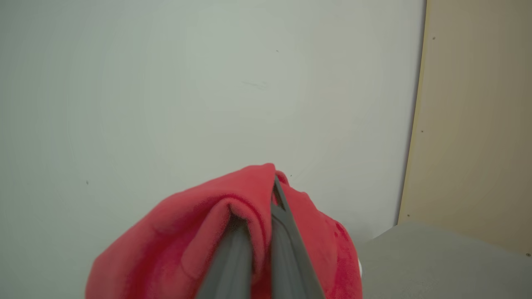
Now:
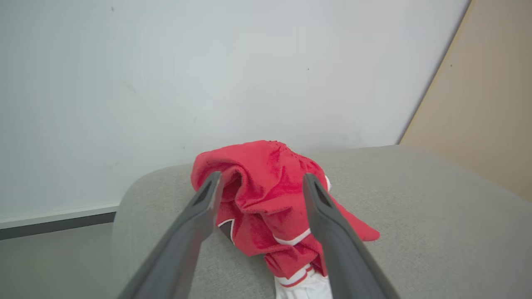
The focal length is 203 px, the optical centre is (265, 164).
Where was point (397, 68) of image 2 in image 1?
[388, 148]
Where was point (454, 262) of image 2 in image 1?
out of view
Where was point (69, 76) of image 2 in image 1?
[59, 244]
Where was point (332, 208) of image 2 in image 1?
on the gripper
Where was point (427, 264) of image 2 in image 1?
out of view
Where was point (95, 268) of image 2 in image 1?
out of view
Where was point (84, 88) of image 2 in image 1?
[76, 252]
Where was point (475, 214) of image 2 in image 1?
out of view
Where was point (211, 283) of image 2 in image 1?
out of view
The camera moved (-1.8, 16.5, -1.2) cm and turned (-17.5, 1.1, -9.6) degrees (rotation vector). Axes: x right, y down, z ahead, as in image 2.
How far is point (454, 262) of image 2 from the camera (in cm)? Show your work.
In image 1: out of view, so can't triangulate
Depth ≈ 25.6 cm
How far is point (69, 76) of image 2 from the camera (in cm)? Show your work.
In image 1: (59, 244)
Lens distortion: too large to triangulate
Depth ≈ 42.7 cm
